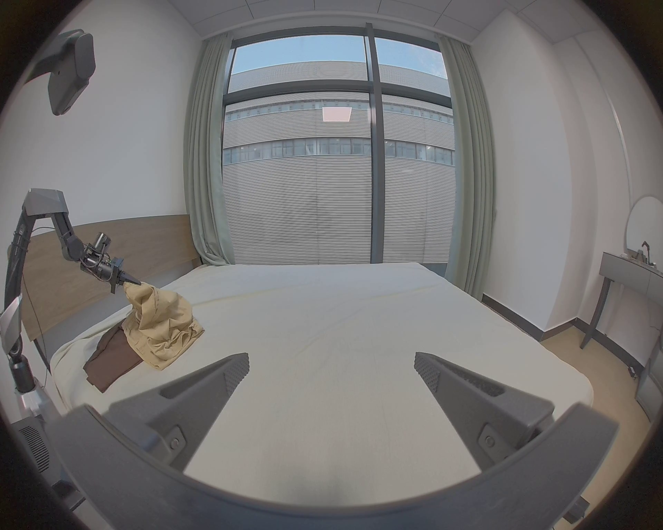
Input: Determine whether the spot at <463, 184> is located at a distance greater than 0.59 metres from the camera.
Output: yes
Input: How far off is the spot at <337, 207> from whoever took this picture? Roughly is fine. Reply in plain English.
Output: The range from the camera to the spot at <337, 207> is 1.5 metres.
Input: Please compute the straight-line distance between the spot at <379, 180> and the spot at <324, 181>. Roughly is fine. Reply in plain English.
Output: The distance of the spot at <379, 180> from the spot at <324, 181> is about 0.5 metres.
Input: How far is the spot at <317, 143> located from the spot at <304, 174>? Roughly is fine. Reply in plain English.
Output: The distance separating the spot at <317, 143> and the spot at <304, 174> is roughly 0.3 metres.
Input: Which sits in front relative to the camera, the spot at <317, 143> or the spot at <374, 282>? Reply in plain English.
Output: Comparing the spot at <317, 143> and the spot at <374, 282>, the smaller distance from the camera belongs to the spot at <374, 282>.
Input: Quick one: depth of the spot at <324, 181>? Roughly is fine. Reply in plain English.
Output: The spot at <324, 181> lies at roughly 1.4 metres from the camera.
Input: I want to know how far the spot at <304, 174> is from the camera. Roughly is fine. Reply in plain English.
Output: The z-distance from the camera to the spot at <304, 174> is 1.4 metres.
Input: I need to know if the spot at <379, 180> is closer than 2 metres to the camera.
Output: yes
